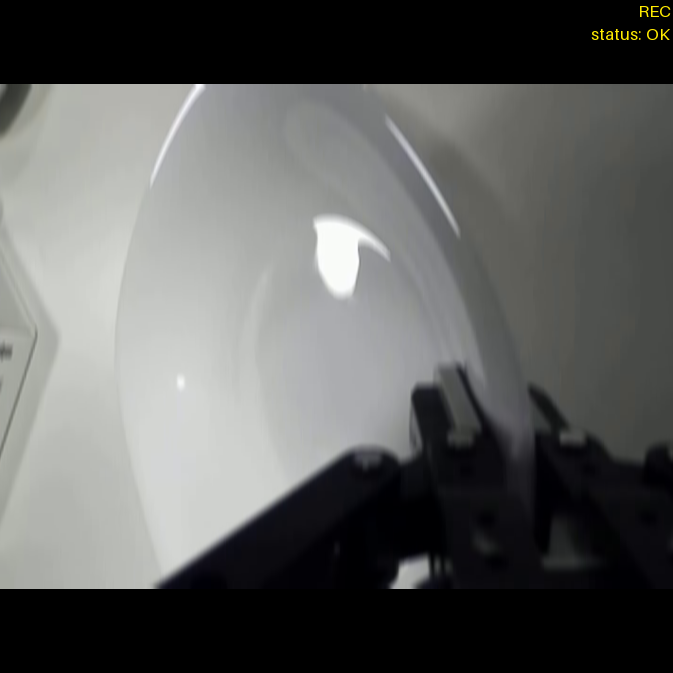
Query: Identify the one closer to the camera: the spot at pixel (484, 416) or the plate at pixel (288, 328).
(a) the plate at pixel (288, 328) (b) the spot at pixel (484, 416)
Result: (b)
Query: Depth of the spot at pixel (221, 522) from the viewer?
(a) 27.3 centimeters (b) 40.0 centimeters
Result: (a)
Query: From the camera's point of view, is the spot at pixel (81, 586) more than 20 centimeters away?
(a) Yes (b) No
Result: (a)
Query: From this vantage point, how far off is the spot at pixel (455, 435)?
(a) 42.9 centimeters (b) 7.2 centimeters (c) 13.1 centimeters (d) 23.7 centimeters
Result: (c)
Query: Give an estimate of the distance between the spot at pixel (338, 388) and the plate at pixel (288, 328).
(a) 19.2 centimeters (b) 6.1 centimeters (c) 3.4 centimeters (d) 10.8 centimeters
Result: (c)
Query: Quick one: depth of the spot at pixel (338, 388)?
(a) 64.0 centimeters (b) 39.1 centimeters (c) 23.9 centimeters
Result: (c)
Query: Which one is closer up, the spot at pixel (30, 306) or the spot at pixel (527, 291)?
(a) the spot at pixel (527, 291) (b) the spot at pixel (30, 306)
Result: (a)
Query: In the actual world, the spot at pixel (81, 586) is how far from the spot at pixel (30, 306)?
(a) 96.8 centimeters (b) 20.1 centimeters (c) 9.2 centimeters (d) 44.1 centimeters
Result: (b)
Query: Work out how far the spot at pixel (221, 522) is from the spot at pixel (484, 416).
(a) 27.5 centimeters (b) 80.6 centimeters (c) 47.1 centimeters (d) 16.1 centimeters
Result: (d)
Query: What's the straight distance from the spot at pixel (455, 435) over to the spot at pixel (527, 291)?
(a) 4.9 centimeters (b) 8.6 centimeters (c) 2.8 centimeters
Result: (b)
